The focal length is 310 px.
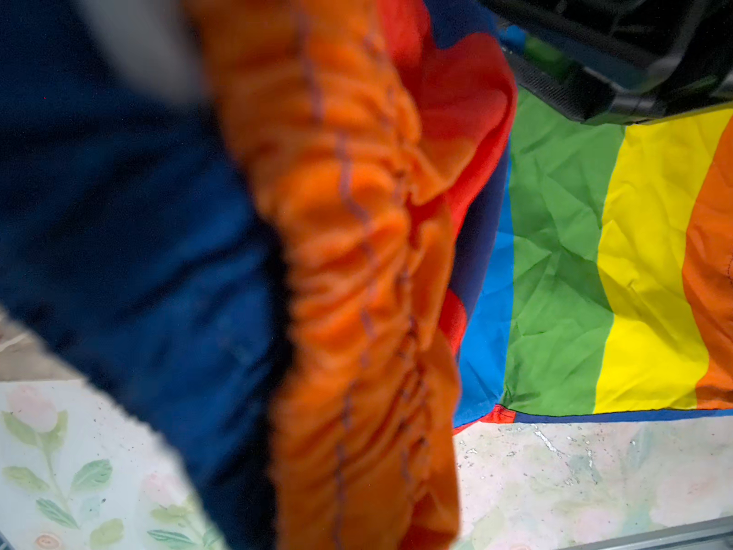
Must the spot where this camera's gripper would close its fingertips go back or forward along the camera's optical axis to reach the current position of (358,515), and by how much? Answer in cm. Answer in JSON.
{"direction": "back", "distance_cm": 2.2}

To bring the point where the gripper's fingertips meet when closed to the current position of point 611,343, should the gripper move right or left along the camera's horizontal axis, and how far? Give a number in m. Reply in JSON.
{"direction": "right", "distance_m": 0.178}

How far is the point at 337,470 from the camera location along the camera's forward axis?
8.1cm

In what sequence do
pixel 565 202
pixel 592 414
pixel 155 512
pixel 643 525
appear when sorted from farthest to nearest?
pixel 643 525 > pixel 155 512 > pixel 592 414 > pixel 565 202

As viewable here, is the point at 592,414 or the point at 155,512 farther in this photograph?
the point at 155,512

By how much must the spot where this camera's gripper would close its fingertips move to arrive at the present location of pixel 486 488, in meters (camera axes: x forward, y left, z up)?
(0.224, -0.130, -0.146)

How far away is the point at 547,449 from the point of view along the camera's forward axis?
1.010 ft

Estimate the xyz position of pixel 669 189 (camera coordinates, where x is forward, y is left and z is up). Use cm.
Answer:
(22.0, -19.0, 5.0)

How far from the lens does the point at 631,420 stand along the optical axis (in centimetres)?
25.9

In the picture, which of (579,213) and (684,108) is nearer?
(684,108)

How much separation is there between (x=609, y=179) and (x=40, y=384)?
1.492 ft

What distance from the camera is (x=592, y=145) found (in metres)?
0.206

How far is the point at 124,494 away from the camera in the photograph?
0.881ft

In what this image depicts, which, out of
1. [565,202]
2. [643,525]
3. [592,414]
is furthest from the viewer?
[643,525]

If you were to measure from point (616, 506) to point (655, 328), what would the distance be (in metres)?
0.235

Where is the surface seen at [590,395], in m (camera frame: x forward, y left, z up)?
(0.237, -0.162, -0.083)

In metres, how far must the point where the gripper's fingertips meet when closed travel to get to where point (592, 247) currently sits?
0.219

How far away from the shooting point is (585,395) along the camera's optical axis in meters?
0.237

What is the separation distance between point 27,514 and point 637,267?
574mm

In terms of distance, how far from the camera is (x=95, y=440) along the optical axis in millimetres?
252

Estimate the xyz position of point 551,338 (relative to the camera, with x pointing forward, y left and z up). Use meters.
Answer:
(0.224, -0.126, -0.042)

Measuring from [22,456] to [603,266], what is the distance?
0.508 m

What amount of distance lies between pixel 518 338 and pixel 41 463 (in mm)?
430

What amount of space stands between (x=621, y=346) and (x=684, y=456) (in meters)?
0.210

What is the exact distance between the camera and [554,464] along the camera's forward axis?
314 millimetres

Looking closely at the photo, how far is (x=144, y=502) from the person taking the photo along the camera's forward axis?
0.274 m

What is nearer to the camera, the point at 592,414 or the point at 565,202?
the point at 565,202
